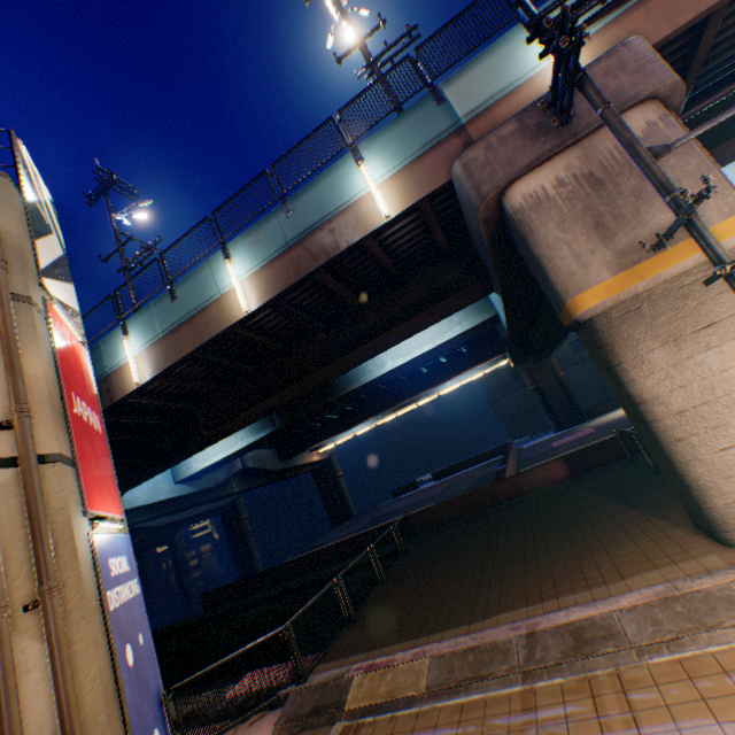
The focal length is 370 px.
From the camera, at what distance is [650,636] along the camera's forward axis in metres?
5.06

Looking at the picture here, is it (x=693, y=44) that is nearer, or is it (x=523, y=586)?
(x=523, y=586)

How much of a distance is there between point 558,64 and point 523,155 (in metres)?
1.76

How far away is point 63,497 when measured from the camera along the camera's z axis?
18.7 ft

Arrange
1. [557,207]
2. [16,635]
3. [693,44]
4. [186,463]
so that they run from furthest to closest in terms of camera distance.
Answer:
[186,463]
[693,44]
[557,207]
[16,635]

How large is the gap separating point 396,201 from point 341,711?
11025mm

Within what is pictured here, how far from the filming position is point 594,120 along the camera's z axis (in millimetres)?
7355

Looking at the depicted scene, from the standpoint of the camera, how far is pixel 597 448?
1472 centimetres

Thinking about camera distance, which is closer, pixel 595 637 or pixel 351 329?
pixel 595 637

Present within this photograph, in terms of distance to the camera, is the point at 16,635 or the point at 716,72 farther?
the point at 716,72

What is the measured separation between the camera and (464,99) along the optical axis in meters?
9.28

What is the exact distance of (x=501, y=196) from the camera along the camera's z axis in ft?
26.7

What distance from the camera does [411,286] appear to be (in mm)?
12992

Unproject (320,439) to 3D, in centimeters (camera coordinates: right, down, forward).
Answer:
(-409, 631, 3231)

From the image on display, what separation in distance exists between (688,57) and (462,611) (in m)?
13.9

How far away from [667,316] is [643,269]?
97 centimetres

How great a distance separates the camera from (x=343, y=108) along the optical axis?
10484 millimetres

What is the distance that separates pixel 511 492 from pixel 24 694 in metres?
15.4

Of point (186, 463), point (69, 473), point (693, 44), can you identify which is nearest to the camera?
point (69, 473)

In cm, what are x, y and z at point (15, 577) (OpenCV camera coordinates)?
(-462, 275, 482)

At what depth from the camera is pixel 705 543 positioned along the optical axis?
6488mm

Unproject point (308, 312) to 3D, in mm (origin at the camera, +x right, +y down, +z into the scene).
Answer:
(-2122, -1958, 13188)

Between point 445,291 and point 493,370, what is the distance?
37715mm
